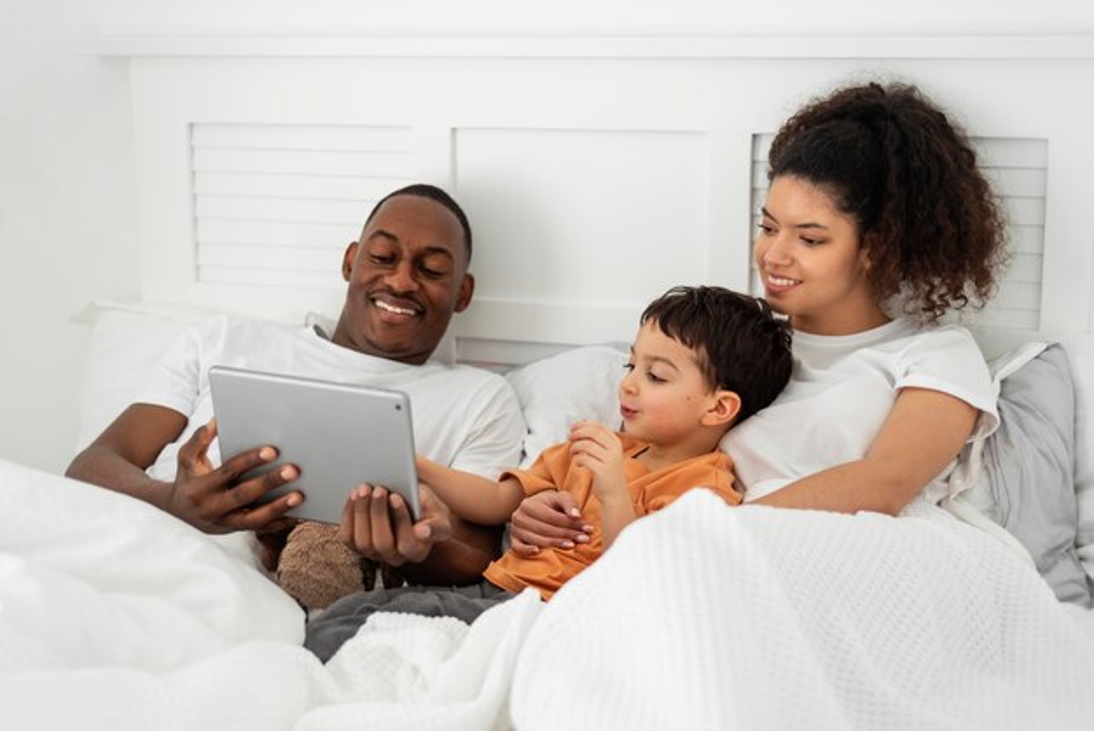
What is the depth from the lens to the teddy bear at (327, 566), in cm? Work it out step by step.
Edge pixels: (301, 522), (368, 591)
Actual size across the view ≈ 11.8 cm
Size in the image = √((368 − 301)² + (591 − 522)²) = 96 px
Focal length ≈ 1520 px
Depth = focal length × actual size / size in the image = 1520 × 11.8 / 96 = 186.8 cm
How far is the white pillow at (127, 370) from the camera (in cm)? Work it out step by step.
Edge pixels: (204, 311), (76, 450)
Actual size across the view ≈ 30.4 cm
Size in the image = √((204 − 76)² + (450 − 311)²) = 189 px
Depth = focal length × actual size / size in the image = 1520 × 30.4 / 189 = 244.5 cm
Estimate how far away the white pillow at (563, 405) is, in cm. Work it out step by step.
Edge pixels: (506, 376), (623, 376)
Actual size across the view ≈ 16.6 cm
Size in the image = 623 − 506 = 117 px
Depth = focal length × actual size / size in the image = 1520 × 16.6 / 117 = 215.7 cm
